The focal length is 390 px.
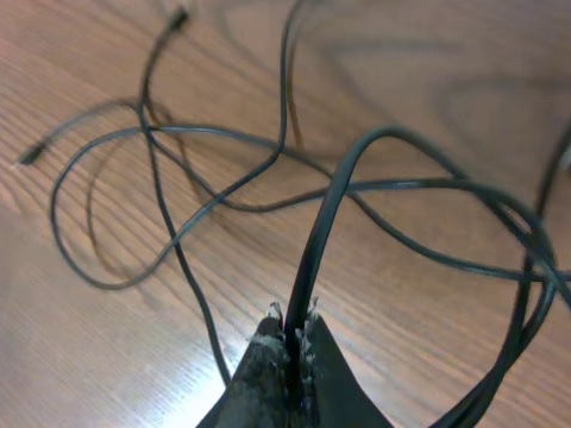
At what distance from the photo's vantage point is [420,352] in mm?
259

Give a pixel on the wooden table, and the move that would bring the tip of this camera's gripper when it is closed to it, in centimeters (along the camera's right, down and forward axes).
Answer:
(2, 310), offset (-26.3, 5.6, 26.0)

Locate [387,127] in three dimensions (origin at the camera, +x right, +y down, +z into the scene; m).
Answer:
(0.074, -0.063, 0.282)

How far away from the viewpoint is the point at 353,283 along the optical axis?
0.28 m

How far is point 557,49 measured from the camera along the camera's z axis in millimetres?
262

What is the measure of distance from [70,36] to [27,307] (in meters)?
0.27

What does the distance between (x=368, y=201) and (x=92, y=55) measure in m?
0.30

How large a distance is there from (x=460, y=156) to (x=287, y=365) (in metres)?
0.24

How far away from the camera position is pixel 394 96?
28.7 centimetres

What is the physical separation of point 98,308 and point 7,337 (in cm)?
10.2

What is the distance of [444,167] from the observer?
0.27 meters

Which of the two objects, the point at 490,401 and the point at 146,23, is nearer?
the point at 490,401

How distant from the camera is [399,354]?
26.2cm

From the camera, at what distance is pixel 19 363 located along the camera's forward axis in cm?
34.3

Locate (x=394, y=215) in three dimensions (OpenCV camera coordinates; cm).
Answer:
(7.7, 0.1, 27.6)

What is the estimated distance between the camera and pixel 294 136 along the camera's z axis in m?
0.30

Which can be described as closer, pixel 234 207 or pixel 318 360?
pixel 318 360

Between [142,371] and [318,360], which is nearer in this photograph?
[318,360]

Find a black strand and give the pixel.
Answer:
(318, 243)
